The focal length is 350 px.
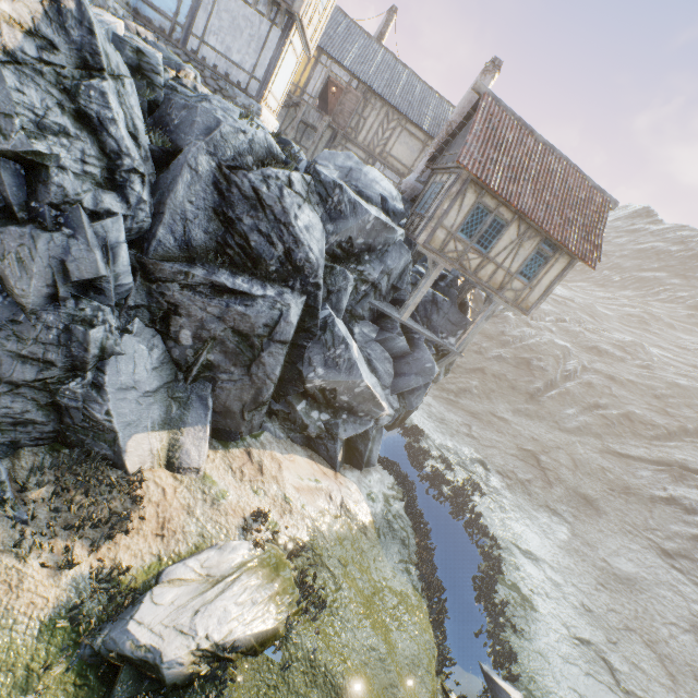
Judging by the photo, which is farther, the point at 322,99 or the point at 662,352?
the point at 662,352

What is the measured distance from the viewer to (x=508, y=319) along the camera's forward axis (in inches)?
1628

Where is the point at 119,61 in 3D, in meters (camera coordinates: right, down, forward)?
(-4.67, -5.85, 7.10)

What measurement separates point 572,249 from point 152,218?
48.6 feet

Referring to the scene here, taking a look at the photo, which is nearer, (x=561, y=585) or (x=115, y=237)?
(x=115, y=237)

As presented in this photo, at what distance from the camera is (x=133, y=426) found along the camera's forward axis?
7.75 metres

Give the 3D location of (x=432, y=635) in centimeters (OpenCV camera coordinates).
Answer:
(257, 881, 1073)

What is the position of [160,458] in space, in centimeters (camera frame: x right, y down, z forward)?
(-451, 263, 838)

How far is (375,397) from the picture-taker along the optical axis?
1349 centimetres

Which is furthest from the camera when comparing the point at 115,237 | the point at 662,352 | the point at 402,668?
the point at 662,352

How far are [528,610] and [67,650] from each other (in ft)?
52.1

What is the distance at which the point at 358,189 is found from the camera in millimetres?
14234

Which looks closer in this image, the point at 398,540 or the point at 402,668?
the point at 402,668

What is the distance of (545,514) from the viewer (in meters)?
20.8

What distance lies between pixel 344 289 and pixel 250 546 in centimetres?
867

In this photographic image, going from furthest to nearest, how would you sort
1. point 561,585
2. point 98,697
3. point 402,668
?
point 561,585, point 402,668, point 98,697

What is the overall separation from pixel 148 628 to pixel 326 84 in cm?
3116

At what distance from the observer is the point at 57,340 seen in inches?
255

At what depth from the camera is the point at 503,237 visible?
1409cm

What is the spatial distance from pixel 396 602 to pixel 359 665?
2.62 meters

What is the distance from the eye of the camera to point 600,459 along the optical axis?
1053 inches

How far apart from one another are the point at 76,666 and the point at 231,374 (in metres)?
6.06

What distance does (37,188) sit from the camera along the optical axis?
18.8ft
